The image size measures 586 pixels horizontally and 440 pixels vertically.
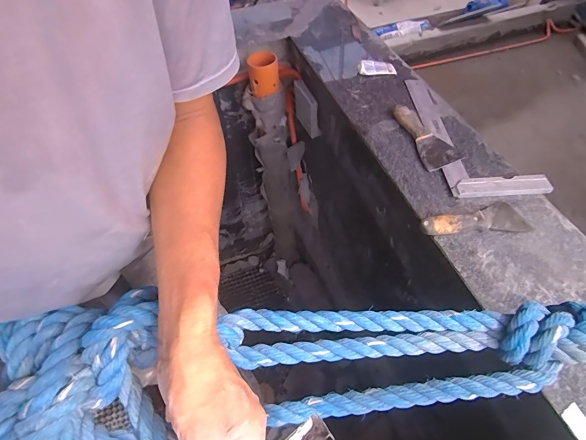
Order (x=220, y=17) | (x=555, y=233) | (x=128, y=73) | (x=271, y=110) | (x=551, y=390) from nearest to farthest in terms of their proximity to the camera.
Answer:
(x=128, y=73) → (x=220, y=17) → (x=551, y=390) → (x=555, y=233) → (x=271, y=110)

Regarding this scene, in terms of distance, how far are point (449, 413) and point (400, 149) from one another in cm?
65.8

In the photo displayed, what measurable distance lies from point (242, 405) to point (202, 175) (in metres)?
0.207

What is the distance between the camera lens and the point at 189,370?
0.855 ft

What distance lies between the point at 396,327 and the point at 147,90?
0.316 m

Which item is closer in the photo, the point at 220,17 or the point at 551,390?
the point at 220,17

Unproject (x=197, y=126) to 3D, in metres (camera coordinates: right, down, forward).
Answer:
(-0.096, -0.094, 0.345)

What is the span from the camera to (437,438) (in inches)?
35.05

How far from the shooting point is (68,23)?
16.8cm

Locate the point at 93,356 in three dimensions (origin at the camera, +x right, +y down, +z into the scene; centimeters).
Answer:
(-18.8, 12.8, 32.2)

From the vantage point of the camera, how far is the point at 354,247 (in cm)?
111.8

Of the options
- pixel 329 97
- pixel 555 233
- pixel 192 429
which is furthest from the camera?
pixel 329 97

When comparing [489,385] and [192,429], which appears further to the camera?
[489,385]

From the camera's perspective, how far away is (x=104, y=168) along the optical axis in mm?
236

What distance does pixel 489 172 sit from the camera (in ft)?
2.089

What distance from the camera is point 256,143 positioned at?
43.07 inches

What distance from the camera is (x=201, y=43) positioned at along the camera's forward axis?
0.906 ft

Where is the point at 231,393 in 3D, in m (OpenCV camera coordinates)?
(-0.048, 0.134, 0.266)

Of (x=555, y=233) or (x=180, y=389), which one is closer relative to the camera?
(x=180, y=389)

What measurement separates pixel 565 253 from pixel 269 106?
0.791 m

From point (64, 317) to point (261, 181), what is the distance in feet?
3.390

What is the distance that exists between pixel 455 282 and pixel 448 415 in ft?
1.676

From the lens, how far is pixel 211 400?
25.7 cm
